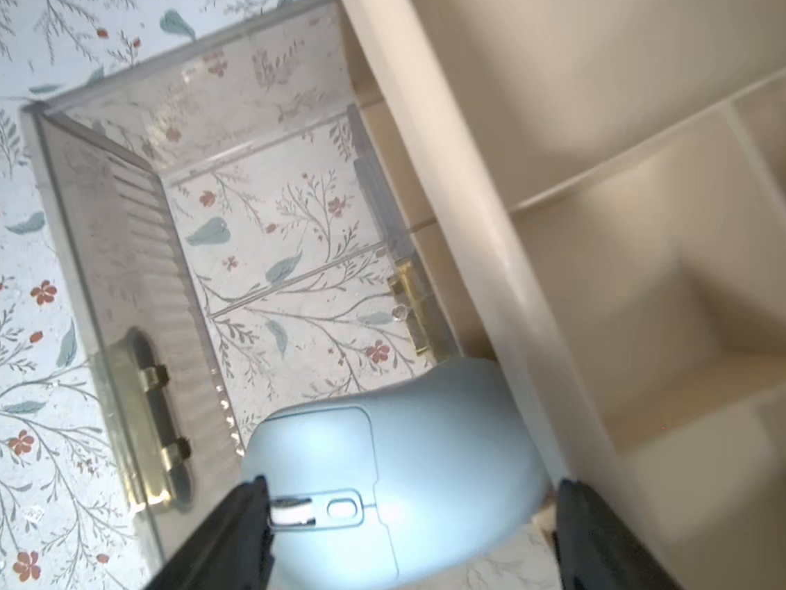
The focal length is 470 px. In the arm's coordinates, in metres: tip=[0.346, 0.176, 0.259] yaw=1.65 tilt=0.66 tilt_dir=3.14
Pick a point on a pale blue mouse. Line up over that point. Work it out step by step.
Pale blue mouse: at (420, 434)
Spot straight below the gripper: (410, 455)
Gap right in the picture ≈ 0.002 m
Gap up in the picture ≈ 0.006 m
Picture right, in the arm's axes = (cos(yaw), sin(yaw)) = (cos(1.65), sin(1.65)) = (-0.079, 0.997)
Picture up, in the arm's axes = (-sin(yaw), cos(yaw)) = (-0.997, -0.079)
Move = gap right · picture right + gap up · picture up = 0.002 · (-0.079, 0.997) + 0.006 · (-0.997, -0.079) = (-0.006, 0.002) m
Goal = tip + move = (0.346, 0.176) + (-0.006, 0.002) = (0.340, 0.178) m
Distance to move = √((-0.006)² + 0.002²) = 0.006 m
Lined up to begin with (within 0.02 m)? 0.006 < 0.02, so yes
